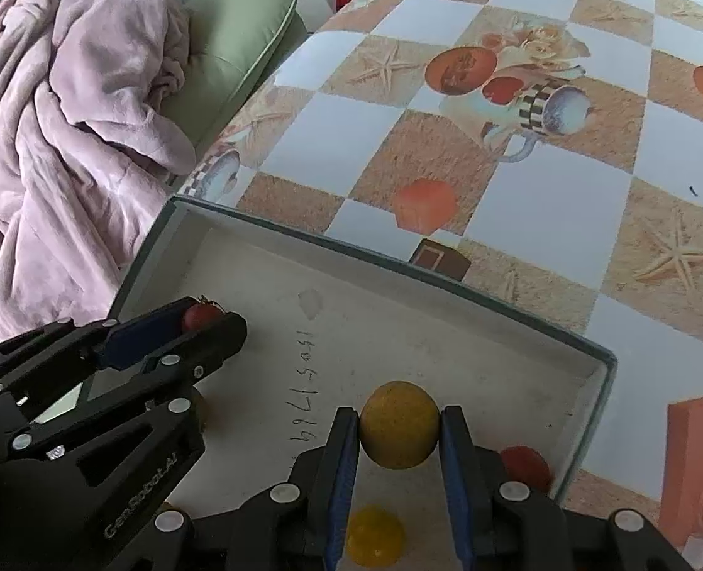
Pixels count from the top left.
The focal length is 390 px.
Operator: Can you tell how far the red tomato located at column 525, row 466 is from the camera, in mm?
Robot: 99 mm
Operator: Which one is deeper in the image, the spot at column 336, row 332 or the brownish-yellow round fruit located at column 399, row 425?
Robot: the spot at column 336, row 332
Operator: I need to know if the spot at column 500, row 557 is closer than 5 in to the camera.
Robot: yes
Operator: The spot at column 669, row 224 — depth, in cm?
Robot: 12.6 cm
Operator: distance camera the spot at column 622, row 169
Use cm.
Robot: 14.3 cm
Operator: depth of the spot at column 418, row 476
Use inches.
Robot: 4.9 in
